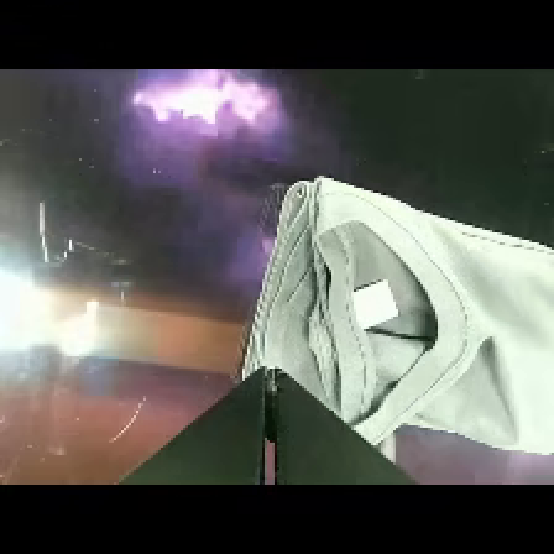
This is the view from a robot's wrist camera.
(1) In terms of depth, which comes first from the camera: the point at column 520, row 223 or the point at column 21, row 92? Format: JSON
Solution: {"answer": "point at column 21, row 92"}
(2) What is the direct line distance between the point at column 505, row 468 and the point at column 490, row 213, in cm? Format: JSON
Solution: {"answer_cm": 23.3}
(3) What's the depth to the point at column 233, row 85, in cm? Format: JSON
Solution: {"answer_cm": 43.8}
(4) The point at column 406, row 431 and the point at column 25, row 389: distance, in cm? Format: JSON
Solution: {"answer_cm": 30.7}
